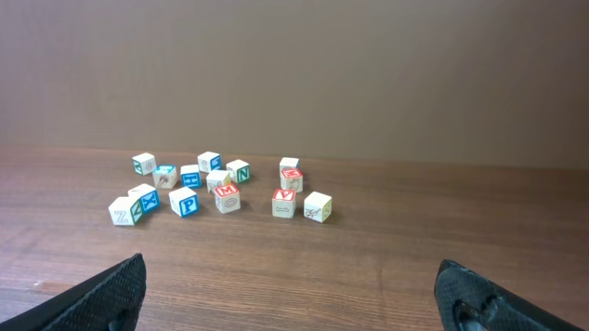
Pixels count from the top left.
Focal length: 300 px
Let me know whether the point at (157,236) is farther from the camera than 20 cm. yes
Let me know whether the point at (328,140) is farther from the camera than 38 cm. yes
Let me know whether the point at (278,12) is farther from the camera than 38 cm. yes
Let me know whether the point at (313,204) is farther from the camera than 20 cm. yes
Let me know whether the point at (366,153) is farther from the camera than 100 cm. no
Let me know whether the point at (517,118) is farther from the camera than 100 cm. no
